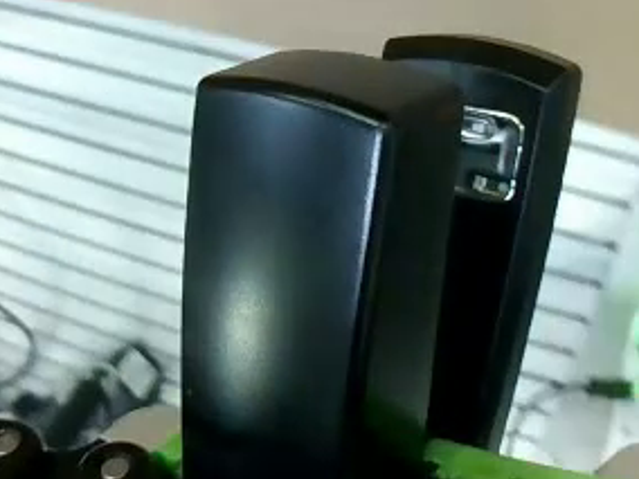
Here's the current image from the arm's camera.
What's the distance from my viewpoint to the stapler at (x=367, y=309)? (in cm)
~8.9 cm.

The point at (x=417, y=12) vs the point at (x=417, y=439): how much deeper into the scene is the first? (in cm)
~19.5 cm.

Estimate the distance that separates the point at (x=75, y=190) and the stapler at (x=367, y=309). (in cm)
~53.2 cm.

